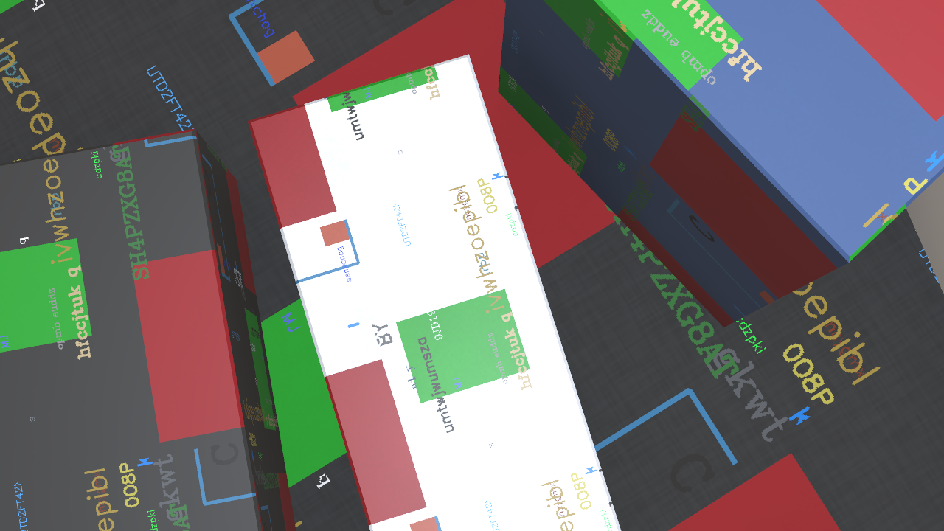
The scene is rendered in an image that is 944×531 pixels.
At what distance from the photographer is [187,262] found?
0.39m

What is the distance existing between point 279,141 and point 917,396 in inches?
8.28

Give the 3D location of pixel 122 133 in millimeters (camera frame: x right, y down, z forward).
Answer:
(-108, -41, 473)

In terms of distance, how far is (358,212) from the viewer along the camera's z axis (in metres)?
0.39

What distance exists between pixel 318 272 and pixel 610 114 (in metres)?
0.08

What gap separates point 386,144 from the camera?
39.6 cm

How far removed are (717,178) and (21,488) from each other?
190 mm

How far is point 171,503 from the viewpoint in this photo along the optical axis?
0.38 m

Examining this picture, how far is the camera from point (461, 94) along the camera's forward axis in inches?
15.65

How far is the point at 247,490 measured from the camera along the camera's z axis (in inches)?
15.16

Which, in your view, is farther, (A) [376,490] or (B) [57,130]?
(B) [57,130]

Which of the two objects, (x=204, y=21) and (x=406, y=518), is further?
(x=204, y=21)

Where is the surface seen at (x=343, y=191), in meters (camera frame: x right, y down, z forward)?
(-0.033, -0.019, 0.394)

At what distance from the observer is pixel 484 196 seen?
1.293 feet

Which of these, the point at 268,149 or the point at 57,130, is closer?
the point at 268,149

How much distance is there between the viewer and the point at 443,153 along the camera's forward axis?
1.297 ft

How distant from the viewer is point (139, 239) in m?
0.39

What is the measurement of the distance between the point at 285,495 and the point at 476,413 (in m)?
0.09

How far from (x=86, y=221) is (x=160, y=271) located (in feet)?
0.08

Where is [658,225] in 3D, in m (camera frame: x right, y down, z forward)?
(0.053, -0.011, 0.432)

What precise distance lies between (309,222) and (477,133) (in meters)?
0.05
